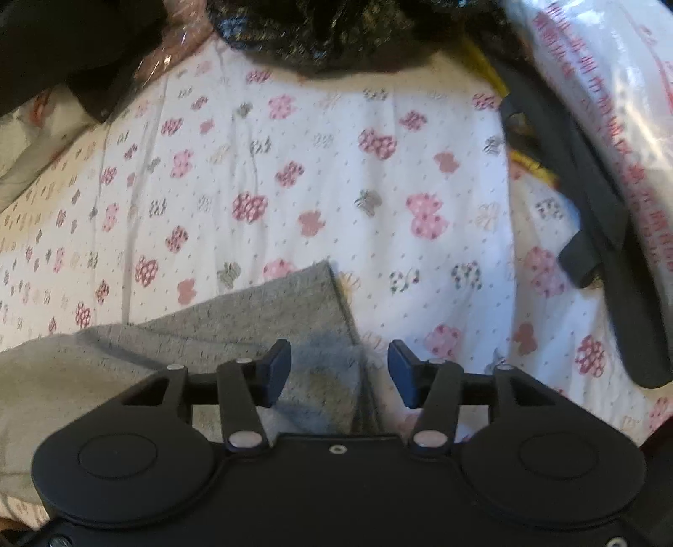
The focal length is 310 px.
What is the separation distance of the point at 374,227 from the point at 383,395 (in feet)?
0.35

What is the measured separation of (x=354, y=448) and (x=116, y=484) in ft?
0.16

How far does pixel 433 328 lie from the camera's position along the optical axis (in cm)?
17.8

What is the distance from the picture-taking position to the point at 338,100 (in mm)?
249

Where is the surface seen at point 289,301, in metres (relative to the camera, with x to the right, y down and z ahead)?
(-0.032, 0.018, 0.196)

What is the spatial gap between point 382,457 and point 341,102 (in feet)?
0.89

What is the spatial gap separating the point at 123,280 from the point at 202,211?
0.10 meters

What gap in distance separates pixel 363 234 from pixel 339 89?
0.15m

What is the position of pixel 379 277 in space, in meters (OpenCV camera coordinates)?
(0.025, 0.003, 0.195)

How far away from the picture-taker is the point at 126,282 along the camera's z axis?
0.23 metres

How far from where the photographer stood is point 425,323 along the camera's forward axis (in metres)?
0.18

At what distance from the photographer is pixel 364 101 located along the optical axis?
0.24 meters

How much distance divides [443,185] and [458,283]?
72mm

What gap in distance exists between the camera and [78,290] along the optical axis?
0.24 metres

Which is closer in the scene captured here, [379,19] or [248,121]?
[379,19]

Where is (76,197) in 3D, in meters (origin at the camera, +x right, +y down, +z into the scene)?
(-0.346, -0.099, 0.291)

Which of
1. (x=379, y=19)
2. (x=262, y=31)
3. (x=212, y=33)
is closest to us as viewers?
(x=379, y=19)

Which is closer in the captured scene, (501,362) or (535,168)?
(501,362)

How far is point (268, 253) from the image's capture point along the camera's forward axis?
21.6 centimetres

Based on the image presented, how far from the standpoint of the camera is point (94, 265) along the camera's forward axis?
248 millimetres

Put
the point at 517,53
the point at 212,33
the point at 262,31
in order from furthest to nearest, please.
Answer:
the point at 212,33
the point at 262,31
the point at 517,53

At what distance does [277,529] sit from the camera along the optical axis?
0.114 ft

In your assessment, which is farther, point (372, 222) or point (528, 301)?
point (372, 222)
